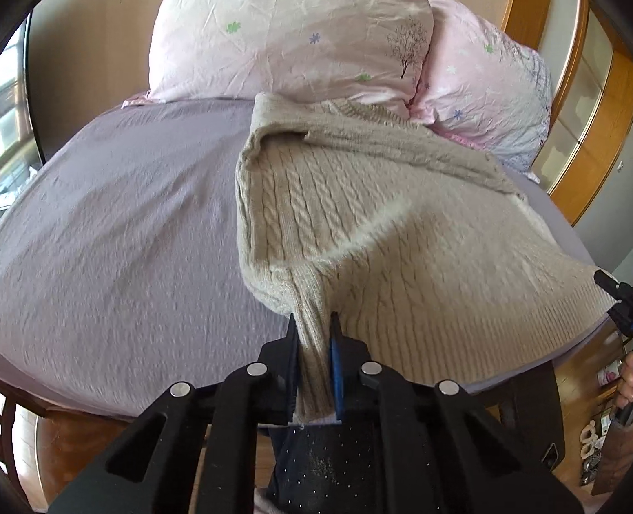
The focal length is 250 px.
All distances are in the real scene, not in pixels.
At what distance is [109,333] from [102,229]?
0.321 feet

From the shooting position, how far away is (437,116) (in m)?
0.455

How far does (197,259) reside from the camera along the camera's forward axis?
161mm

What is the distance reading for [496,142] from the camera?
47.0 cm

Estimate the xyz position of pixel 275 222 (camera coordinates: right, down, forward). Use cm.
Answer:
(-3.1, -2.6, 18.6)

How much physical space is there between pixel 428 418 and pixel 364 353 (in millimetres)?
36

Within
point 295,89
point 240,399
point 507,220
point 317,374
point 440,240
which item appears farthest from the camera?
point 295,89

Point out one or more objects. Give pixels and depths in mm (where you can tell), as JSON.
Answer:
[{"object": "lilac bed sheet", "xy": [132, 237], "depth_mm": 157}, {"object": "beige cable-knit sweater", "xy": [397, 237]}]

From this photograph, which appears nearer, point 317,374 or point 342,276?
point 317,374

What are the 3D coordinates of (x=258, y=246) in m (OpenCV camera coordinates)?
(-0.038, -0.007, 0.163)

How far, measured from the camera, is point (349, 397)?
6.8 centimetres

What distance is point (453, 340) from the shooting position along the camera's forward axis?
0.150m

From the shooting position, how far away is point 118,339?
0.359ft

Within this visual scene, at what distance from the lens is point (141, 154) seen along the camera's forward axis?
0.763 ft

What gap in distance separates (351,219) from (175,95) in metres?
0.422

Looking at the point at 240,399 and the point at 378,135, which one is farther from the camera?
the point at 378,135

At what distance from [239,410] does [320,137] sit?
0.295 metres

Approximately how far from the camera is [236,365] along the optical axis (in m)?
0.123
